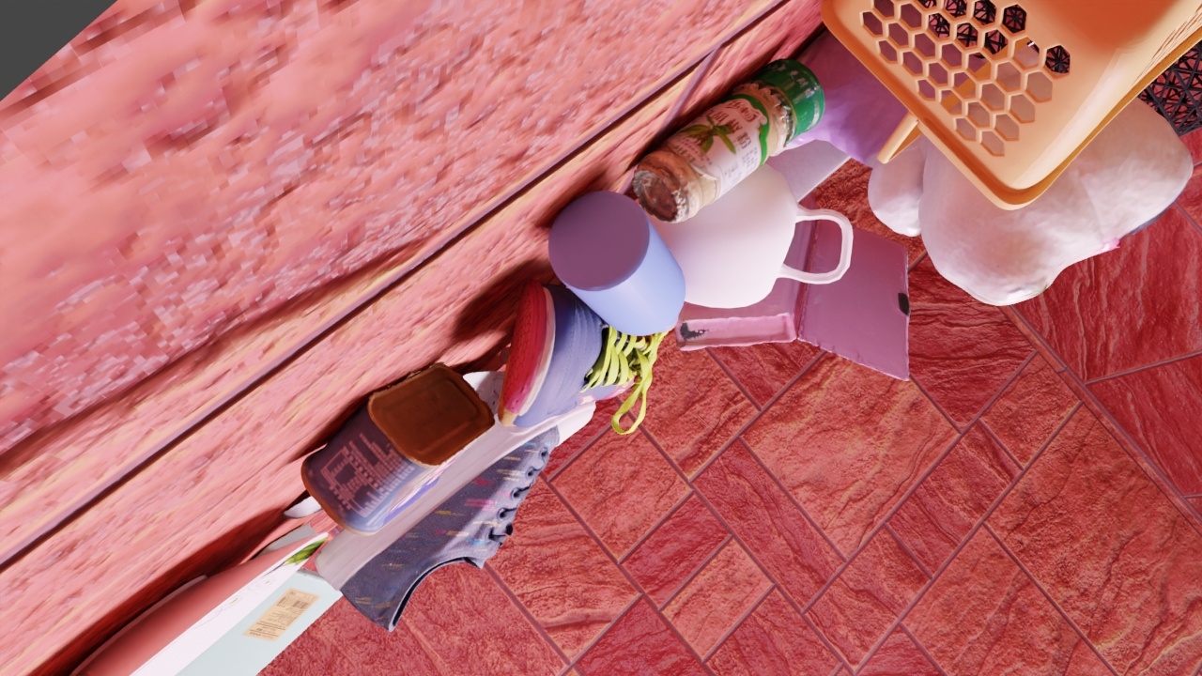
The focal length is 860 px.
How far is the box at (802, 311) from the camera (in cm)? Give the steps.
Opposite edges: (680, 313), (908, 344)
Actual size across the line of sight ≈ 18.6 cm
Apparent size = √((908 − 680)² + (344 − 313)²) = 230 px
Distance = focal length × actual size ÷ apparent size = 860 × 18.6 ÷ 230 = 69.5 cm
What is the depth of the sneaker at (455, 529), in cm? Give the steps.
Opposite edges: (336, 590), (594, 402)
Actual size across the line of sight ≈ 23.5 cm
Apparent size = √((594 − 336)² + (590 − 402)²) = 319 px
Distance = focal length × actual size ÷ apparent size = 860 × 23.5 ÷ 319 = 63.4 cm
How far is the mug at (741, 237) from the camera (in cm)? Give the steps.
Opposite edges: (684, 295), (853, 230)
Actual size across the line of sight ≈ 10.5 cm
Apparent size = √((853 − 684)² + (295 − 230)²) = 181 px
Distance = focal length × actual size ÷ apparent size = 860 × 10.5 ÷ 181 = 49.9 cm
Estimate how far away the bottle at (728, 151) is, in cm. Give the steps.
Opposite edges: (641, 206), (816, 77)
Actual size across the line of sight ≈ 11.0 cm
Apparent size = √((816 − 641)² + (206 − 77)²) = 217 px
Distance = focal length × actual size ÷ apparent size = 860 × 11.0 ÷ 217 = 43.6 cm
